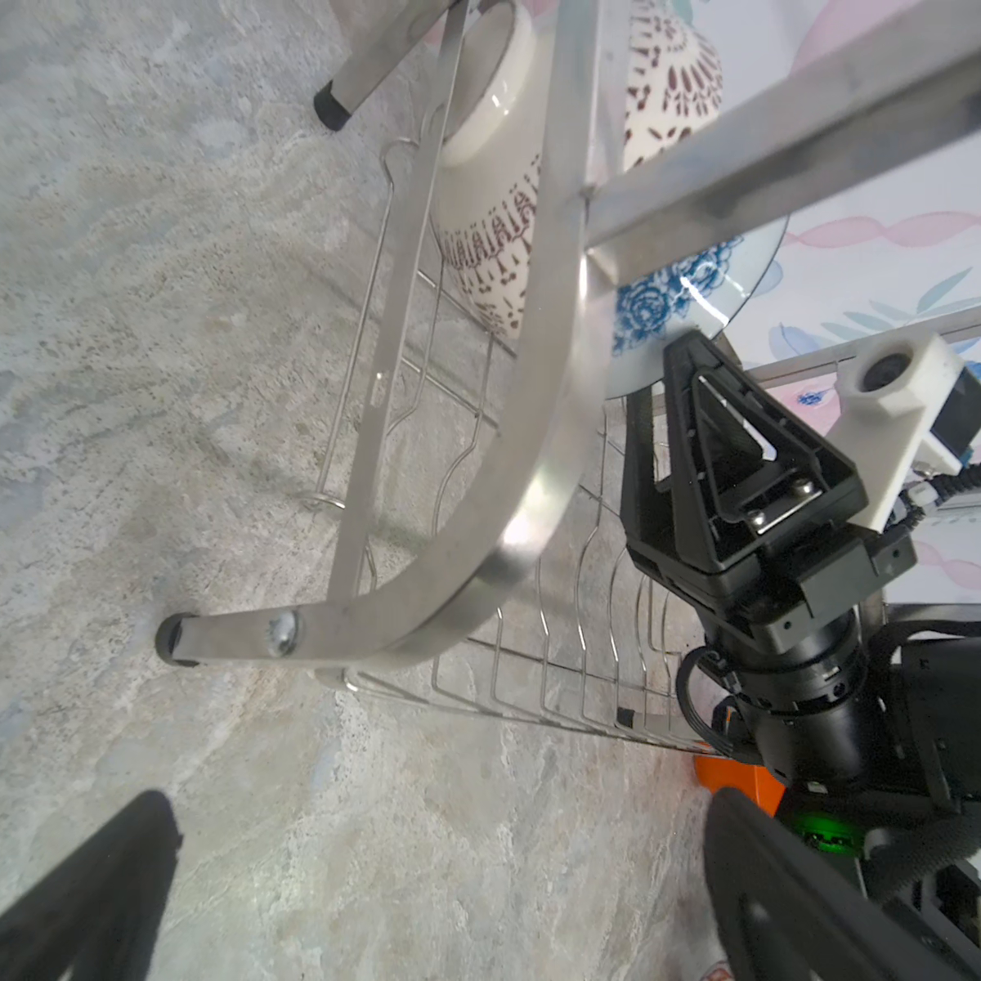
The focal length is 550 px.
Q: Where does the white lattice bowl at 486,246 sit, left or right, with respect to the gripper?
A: I'd say right.
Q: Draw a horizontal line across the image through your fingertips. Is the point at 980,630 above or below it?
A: In the image, the point at 980,630 is above the fingertips.
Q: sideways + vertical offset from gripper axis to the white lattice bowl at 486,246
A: It's 1.5 cm to the right and 7.6 cm up.
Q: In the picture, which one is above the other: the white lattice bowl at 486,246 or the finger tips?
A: The white lattice bowl at 486,246 appears above the finger tips in the picture.
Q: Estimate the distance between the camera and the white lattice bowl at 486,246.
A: Its depth is about 18.5 cm.
